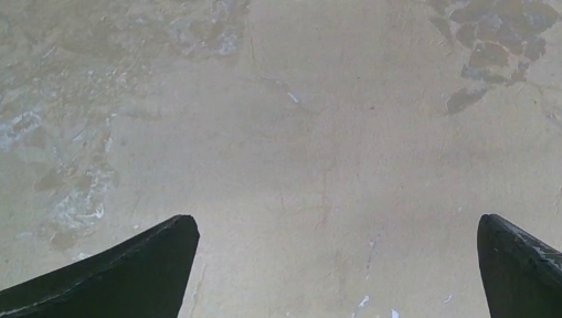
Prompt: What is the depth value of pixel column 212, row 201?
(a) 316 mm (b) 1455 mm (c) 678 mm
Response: a

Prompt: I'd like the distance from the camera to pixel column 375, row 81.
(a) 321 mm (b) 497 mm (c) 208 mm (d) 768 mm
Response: a

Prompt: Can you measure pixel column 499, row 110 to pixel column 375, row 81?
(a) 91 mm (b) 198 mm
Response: a

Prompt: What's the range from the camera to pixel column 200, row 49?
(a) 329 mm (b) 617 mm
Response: a

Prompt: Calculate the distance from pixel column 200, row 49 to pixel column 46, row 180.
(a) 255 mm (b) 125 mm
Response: b

